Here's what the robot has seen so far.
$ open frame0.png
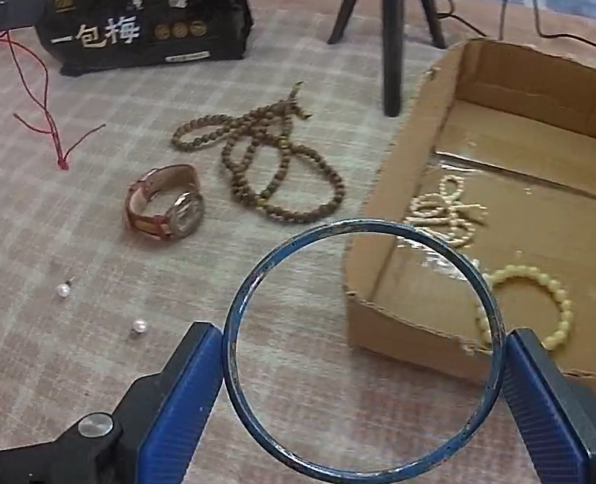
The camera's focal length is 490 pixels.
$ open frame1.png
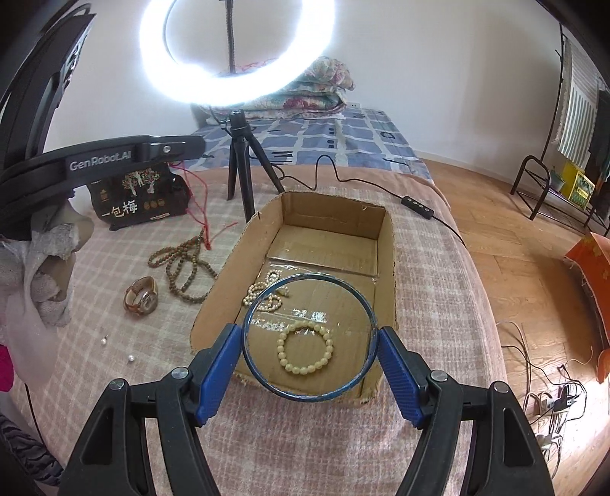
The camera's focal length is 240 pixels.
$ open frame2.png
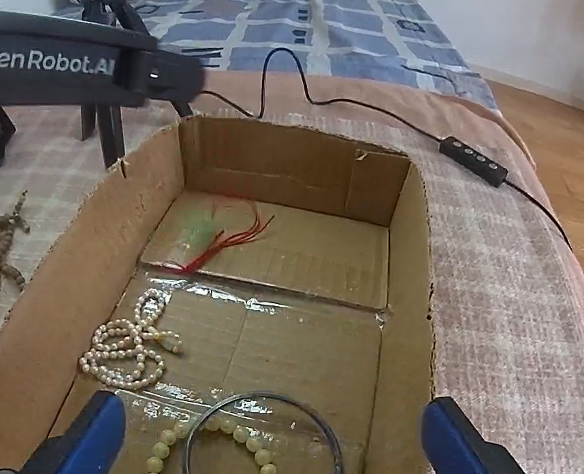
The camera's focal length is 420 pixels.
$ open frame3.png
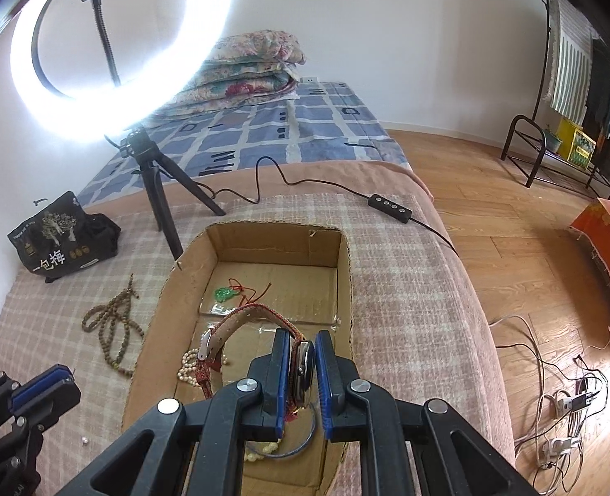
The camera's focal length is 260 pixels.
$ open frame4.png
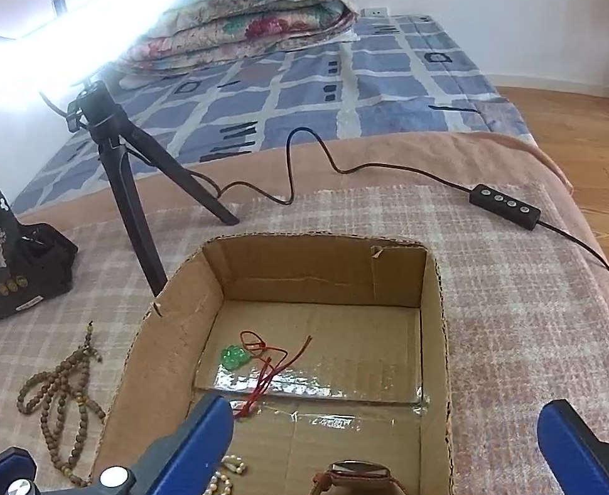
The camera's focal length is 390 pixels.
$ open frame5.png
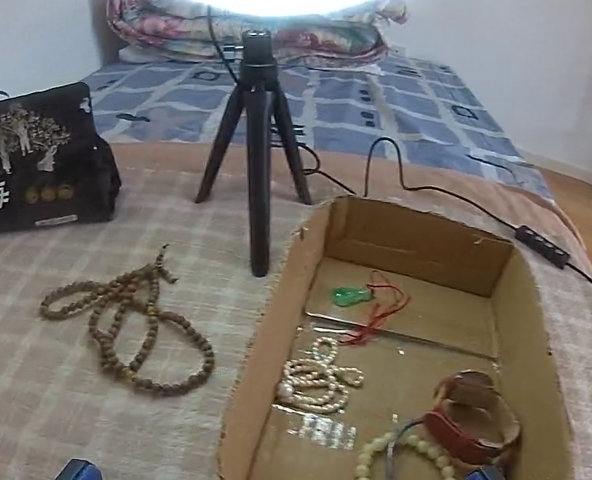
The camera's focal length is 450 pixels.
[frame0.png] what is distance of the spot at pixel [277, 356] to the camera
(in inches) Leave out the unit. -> 10.6
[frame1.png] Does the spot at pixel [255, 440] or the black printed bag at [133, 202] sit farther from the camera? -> black printed bag at [133, 202]
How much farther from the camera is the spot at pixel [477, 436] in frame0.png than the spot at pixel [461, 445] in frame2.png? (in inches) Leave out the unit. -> 5.7
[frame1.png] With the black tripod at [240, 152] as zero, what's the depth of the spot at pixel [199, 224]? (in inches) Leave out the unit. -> 2.9
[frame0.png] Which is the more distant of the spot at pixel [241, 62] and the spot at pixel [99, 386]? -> spot at pixel [241, 62]
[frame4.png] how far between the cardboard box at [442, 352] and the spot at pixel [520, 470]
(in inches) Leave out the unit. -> 3.6
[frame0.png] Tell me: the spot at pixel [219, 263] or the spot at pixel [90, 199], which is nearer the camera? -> spot at pixel [219, 263]
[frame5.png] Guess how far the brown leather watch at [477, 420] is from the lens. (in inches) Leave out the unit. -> 10.3
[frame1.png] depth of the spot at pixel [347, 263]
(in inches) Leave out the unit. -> 12.7
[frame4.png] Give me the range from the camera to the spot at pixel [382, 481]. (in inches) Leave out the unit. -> 6.5
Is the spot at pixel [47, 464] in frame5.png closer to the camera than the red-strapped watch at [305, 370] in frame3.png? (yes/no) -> no
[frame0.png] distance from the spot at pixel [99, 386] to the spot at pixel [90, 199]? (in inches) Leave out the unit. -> 6.3
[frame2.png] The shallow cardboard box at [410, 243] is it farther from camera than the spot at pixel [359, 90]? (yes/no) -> no
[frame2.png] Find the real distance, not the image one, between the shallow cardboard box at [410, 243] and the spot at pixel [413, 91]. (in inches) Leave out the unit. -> 12.9
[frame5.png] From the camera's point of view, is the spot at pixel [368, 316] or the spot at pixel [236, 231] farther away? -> spot at pixel [236, 231]
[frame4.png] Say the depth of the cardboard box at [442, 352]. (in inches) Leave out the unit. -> 7.0
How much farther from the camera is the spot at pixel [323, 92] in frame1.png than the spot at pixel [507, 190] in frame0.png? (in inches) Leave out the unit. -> 21.0
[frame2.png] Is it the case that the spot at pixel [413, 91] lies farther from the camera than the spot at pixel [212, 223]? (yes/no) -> yes
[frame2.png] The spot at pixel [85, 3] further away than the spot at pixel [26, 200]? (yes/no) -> no
